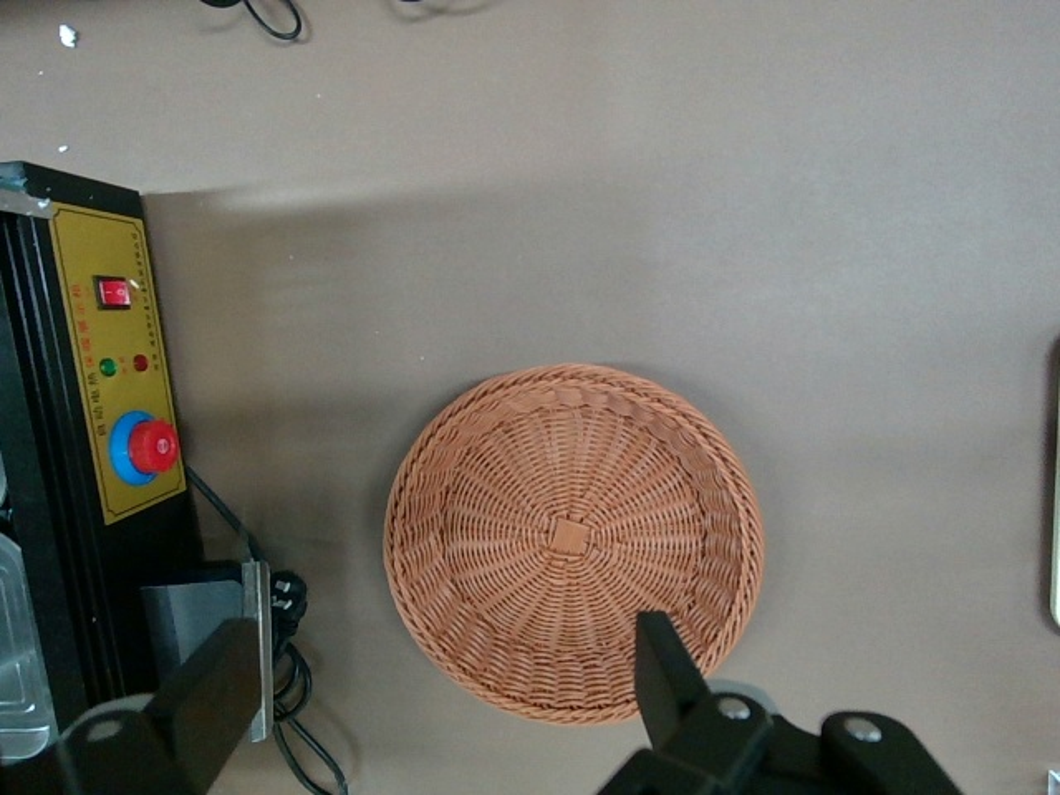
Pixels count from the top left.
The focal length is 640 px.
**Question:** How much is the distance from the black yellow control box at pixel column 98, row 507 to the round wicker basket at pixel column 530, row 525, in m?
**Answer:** 0.323 m

